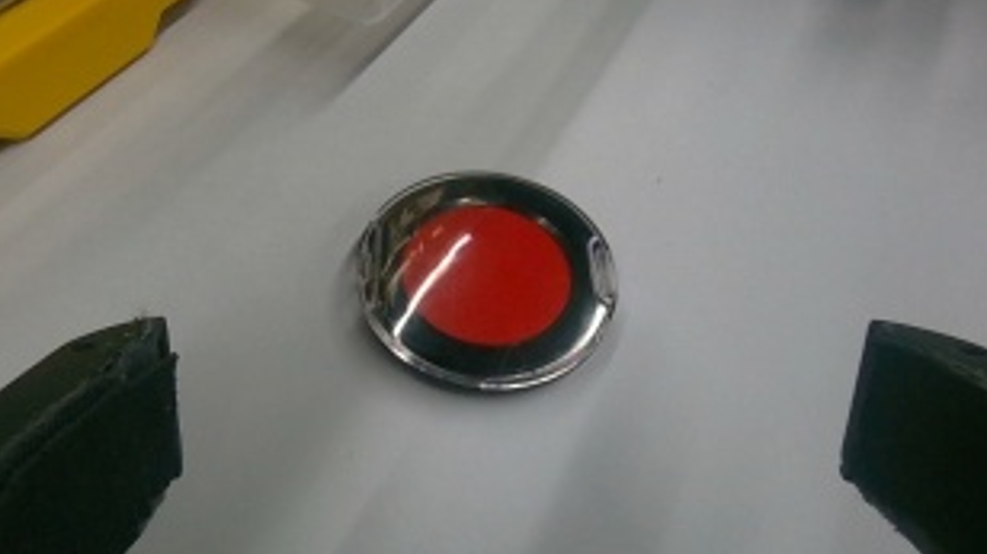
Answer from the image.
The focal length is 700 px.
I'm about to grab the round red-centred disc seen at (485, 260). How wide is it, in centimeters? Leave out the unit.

4.0

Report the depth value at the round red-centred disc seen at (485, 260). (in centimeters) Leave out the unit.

16.8

